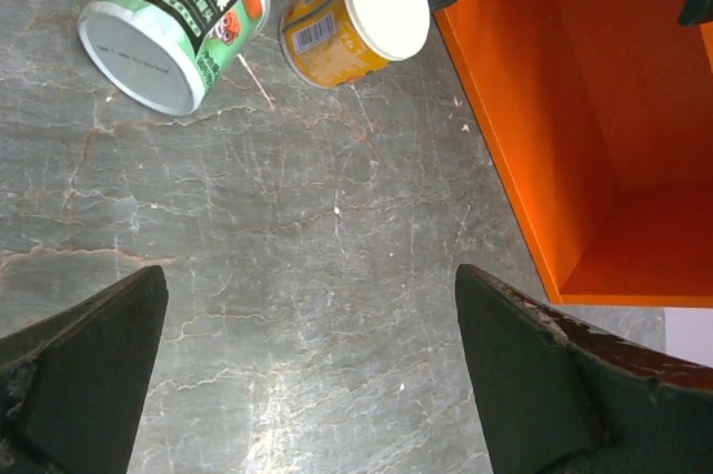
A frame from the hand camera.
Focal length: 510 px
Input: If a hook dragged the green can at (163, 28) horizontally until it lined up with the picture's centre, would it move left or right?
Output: right
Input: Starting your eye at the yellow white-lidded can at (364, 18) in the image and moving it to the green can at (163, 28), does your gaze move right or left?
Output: left
